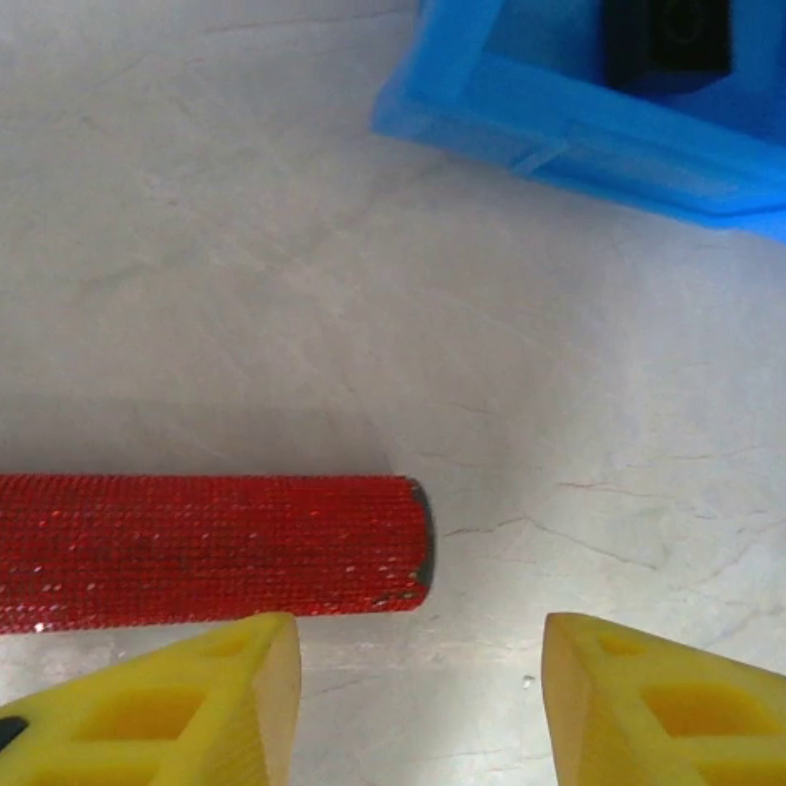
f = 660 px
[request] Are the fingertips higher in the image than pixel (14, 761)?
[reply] yes
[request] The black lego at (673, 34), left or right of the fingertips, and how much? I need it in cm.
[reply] 7cm to the right
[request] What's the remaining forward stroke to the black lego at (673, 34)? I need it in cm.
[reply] 15cm
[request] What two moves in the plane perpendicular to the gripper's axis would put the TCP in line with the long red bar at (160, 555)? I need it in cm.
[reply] 6cm to the left, 3cm down
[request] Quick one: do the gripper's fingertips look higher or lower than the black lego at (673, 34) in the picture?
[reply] lower
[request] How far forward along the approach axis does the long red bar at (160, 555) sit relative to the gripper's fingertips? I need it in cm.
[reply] 6cm
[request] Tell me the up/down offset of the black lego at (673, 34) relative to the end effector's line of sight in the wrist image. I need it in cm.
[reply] 9cm up
